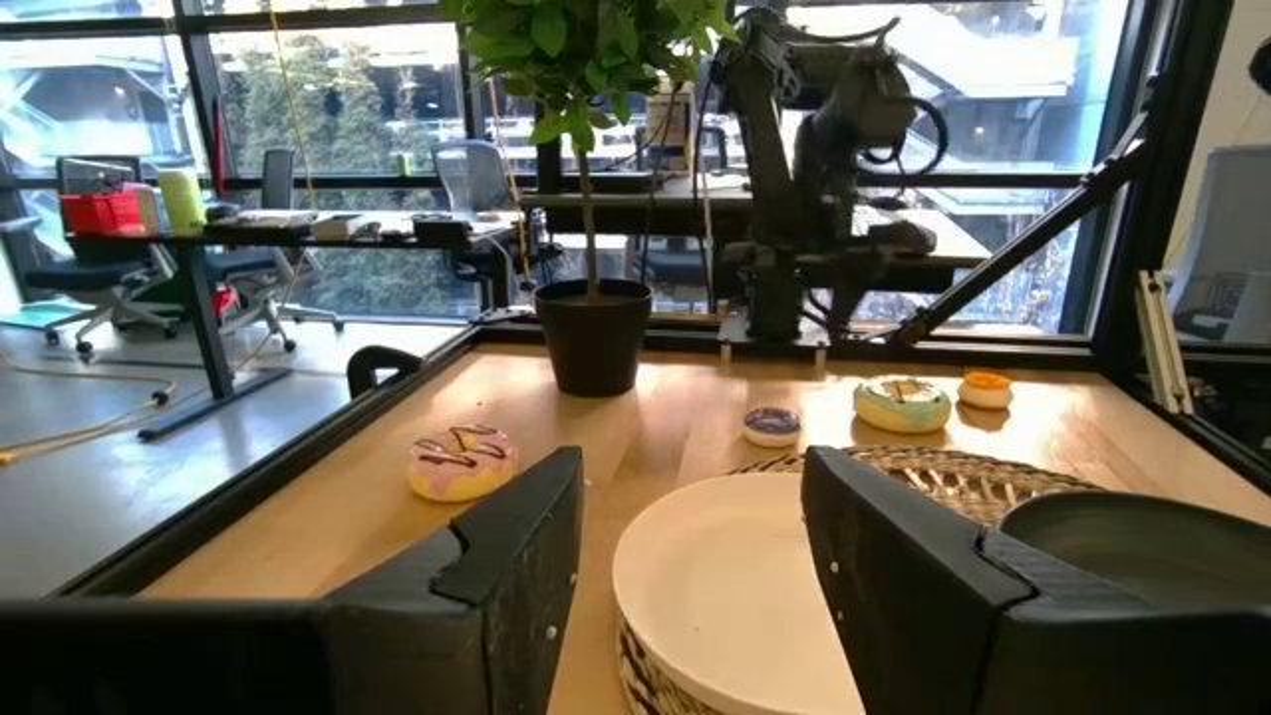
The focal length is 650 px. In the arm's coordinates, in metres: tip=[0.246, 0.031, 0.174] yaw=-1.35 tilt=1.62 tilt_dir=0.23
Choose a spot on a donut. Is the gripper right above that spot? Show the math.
Donut: at (465, 457)
Where the gripper would land: below the picture
Gap right in the picture ≈ -0.132 m
Gap up in the picture ≈ 0.299 m
Picture right, in the arm's axes = (cos(yaw), sin(yaw)) = (cos(-1.35), sin(-1.35)) = (0.219, -0.976)
Picture up, in the arm's axes = (-sin(yaw), cos(yaw)) = (0.976, 0.219)
Move = gap right × picture right + gap up × picture up = -0.132 × (0.219, -0.976) + 0.299 × (0.976, 0.219) = (0.263, 0.194) m
Goal = tip + move = (0.246, 0.031) + (0.263, 0.194) = (0.509, 0.225) m
Length of the move = √(0.263² + 0.194²) = 0.327 m
Lined up (within 0.02 m)? 0.327 ≥ 0.02, so no
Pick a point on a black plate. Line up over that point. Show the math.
Black plate: at (1184, 555)
Where the gripper would land: below the picture
Gap right in the picture ≈ 0.289 m
Gap up in the picture ≈ 0.207 m
Picture right, in the arm's axes = (cos(yaw), sin(yaw)) = (cos(-1.35), sin(-1.35)) = (0.219, -0.976)
Picture up, in the arm's axes = (-sin(yaw), cos(yaw)) = (0.976, 0.219)
Move = gap right × picture right + gap up × picture up = 0.289 × (0.219, -0.976) + 0.207 × (0.976, 0.219) = (0.265, -0.237) m
Goal = tip + move = (0.246, 0.031) + (0.265, -0.237) = (0.511, -0.206) m
Length of the move = √(0.265² + (-0.237)²) = 0.356 m
Already lined up (within 0.02 m)? 0.356 ≥ 0.02, so no
